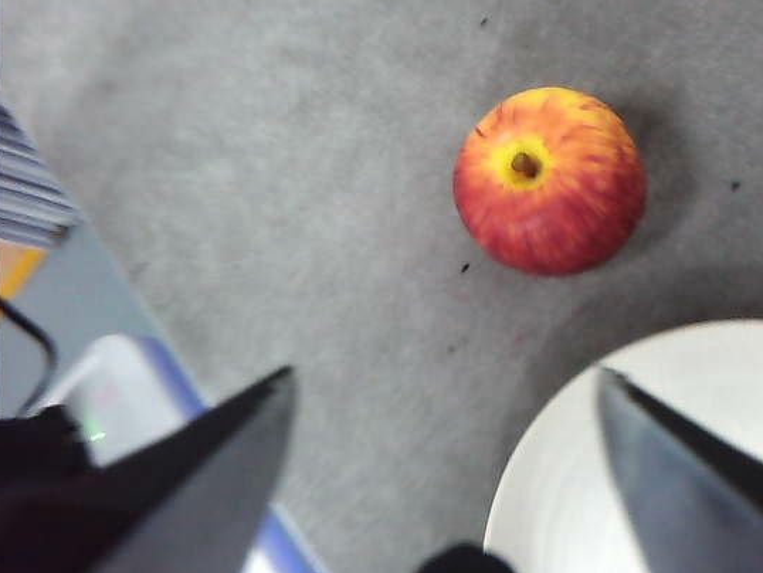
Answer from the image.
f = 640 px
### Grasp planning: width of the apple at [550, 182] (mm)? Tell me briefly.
For the apple at [550, 182], the width is 68 millimeters.

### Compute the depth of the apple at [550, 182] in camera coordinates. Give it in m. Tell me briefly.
Measured from the camera, the apple at [550, 182] is 0.222 meters away.

